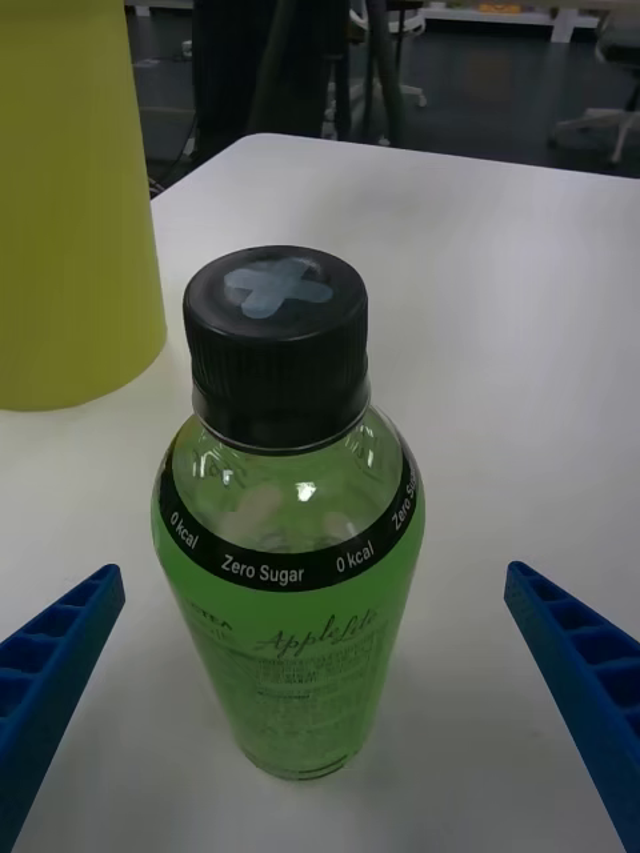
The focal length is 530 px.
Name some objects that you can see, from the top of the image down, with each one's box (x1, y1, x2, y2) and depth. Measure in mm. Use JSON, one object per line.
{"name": "yellow-green container", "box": [0, 0, 165, 409], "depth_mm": 325}
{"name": "green bottle", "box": [152, 247, 424, 780], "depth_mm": 95}

